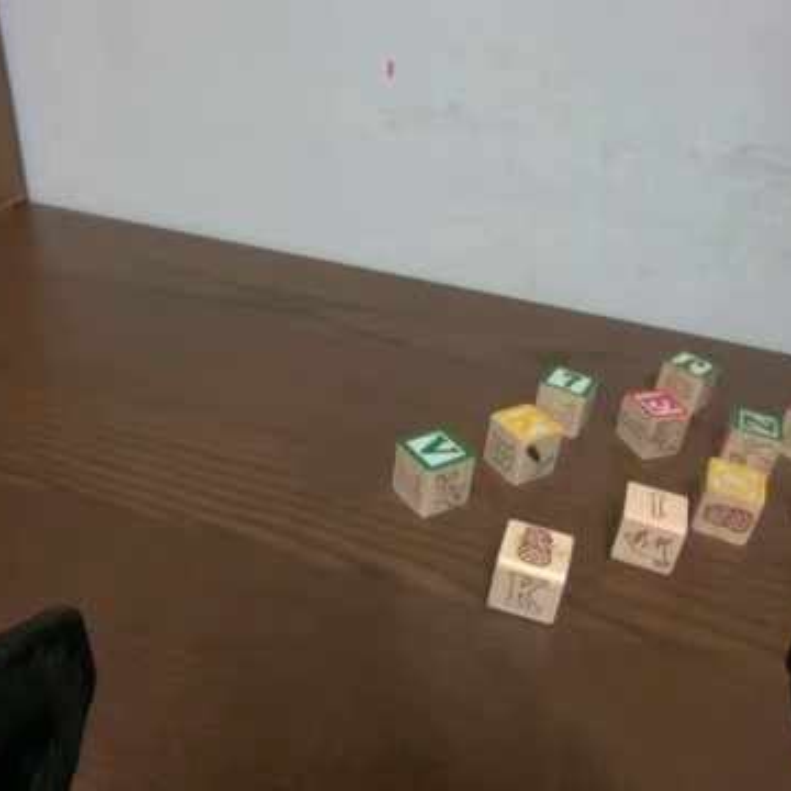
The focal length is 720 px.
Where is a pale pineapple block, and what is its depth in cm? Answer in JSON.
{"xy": [730, 504], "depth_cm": 36.7}
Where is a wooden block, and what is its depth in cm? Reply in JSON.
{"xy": [653, 530], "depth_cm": 33.8}
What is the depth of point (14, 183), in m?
0.667
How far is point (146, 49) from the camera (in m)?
0.595
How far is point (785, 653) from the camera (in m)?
0.318
